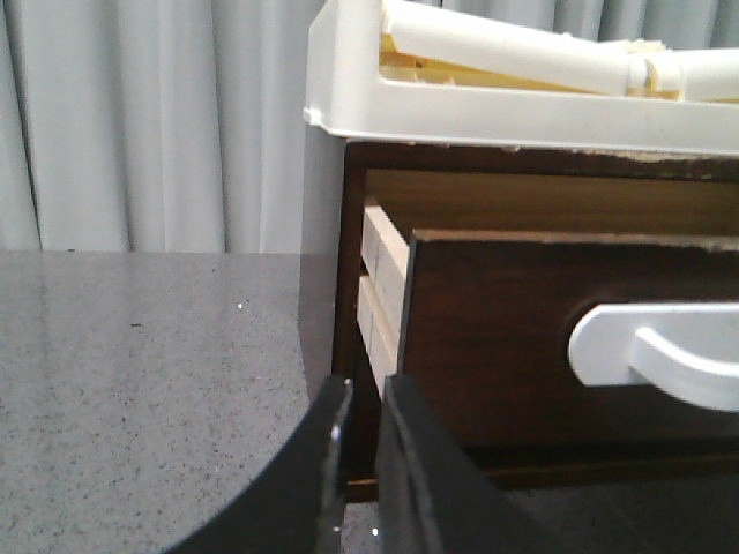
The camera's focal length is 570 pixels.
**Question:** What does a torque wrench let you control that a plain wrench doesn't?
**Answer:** It lets you tighten a fastener to a set torque.

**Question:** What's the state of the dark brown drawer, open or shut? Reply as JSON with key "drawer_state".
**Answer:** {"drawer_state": "open"}

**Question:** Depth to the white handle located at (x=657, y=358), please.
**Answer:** 7.0in.

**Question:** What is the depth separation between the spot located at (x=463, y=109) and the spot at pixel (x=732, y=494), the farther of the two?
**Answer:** 3.4in.

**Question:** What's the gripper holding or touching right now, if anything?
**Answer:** It doesn't appear to be holding anything.

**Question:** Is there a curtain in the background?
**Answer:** Yes, a pale grey curtain hangs behind the table.

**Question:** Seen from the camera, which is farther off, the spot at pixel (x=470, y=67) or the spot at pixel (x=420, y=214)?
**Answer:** The spot at pixel (x=420, y=214).

